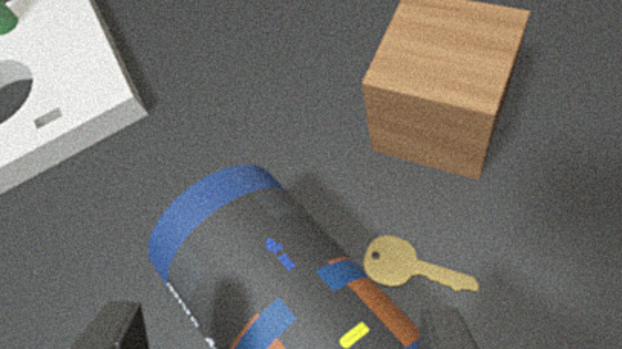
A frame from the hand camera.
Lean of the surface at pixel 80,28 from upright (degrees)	90
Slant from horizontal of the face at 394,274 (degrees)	1
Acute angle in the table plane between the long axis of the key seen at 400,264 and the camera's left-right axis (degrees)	23
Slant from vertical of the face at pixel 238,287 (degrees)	76
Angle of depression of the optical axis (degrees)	59
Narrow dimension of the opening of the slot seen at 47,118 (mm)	8
